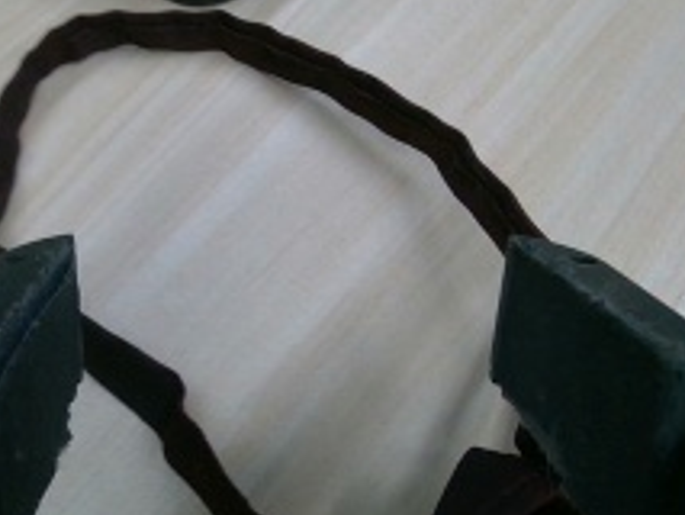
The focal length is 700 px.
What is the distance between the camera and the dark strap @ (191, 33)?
Roughly 18.8 centimeters from the viewpoint.
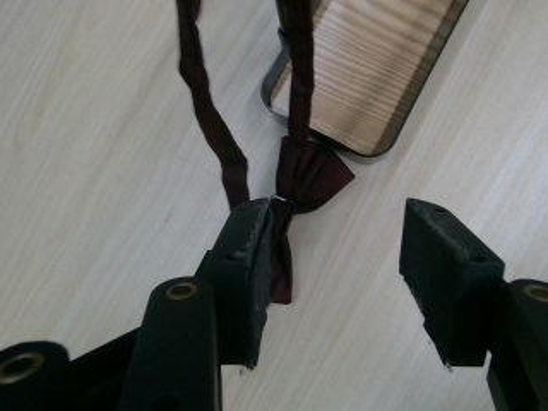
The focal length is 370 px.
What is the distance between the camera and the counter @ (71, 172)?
Roughly 30.8 centimeters from the viewpoint.
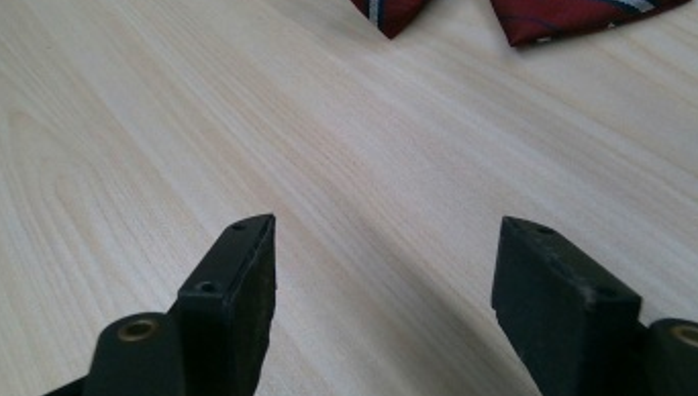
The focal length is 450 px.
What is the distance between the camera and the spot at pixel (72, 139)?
Roughly 19.3 centimeters from the viewpoint.
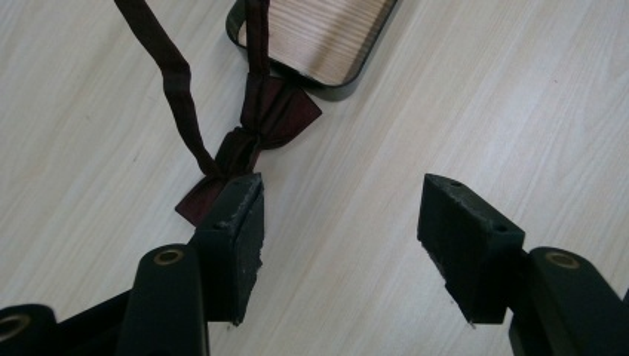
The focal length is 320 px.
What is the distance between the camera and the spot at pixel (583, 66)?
Roughly 22.8 centimeters from the viewpoint.
